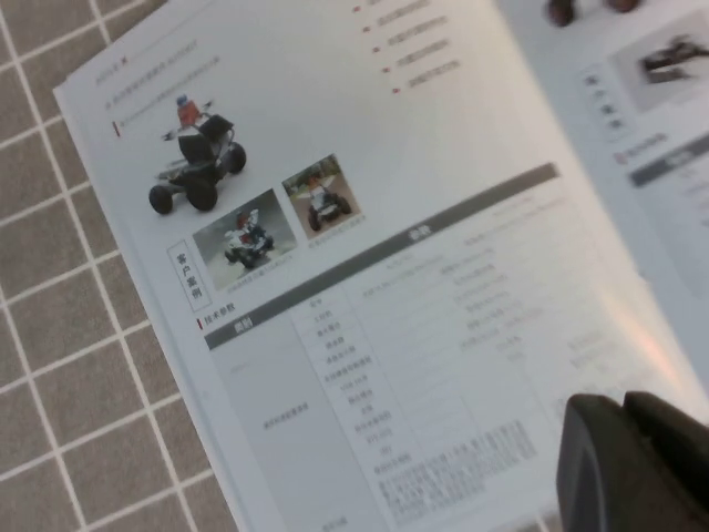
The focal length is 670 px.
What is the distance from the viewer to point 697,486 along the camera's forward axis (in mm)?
84

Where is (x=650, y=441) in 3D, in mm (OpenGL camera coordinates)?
(41, -23, -92)

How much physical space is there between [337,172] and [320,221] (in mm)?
25

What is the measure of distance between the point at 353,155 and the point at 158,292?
12.3cm

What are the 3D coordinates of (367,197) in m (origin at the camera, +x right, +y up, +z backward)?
(0.008, 0.037, -0.319)

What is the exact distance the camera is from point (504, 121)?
32.0 centimetres

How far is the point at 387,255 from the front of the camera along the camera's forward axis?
0.314 meters

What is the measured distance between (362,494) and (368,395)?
0.047 meters

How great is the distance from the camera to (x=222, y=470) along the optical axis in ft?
1.077

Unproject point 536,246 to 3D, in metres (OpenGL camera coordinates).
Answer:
(0.087, 0.014, -0.314)

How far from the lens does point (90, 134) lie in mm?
368

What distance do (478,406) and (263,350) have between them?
106 millimetres

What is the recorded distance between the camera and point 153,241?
349 mm

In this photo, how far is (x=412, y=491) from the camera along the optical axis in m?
0.315

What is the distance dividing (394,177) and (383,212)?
0.68 inches

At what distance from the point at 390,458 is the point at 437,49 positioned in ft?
0.648

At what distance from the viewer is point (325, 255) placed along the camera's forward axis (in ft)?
1.053

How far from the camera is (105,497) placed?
1.091 ft
